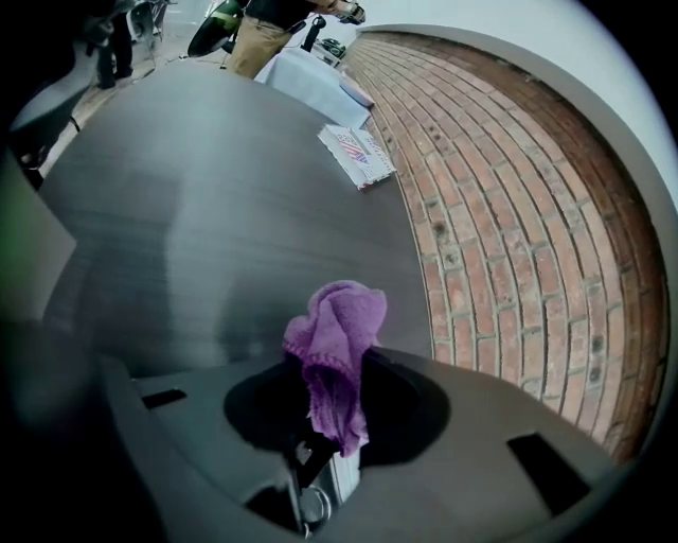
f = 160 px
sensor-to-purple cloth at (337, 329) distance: 4 inches
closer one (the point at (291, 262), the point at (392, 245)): the point at (291, 262)
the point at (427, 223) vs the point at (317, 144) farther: the point at (427, 223)
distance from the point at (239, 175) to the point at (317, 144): 9 inches
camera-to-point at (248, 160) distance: 8 inches
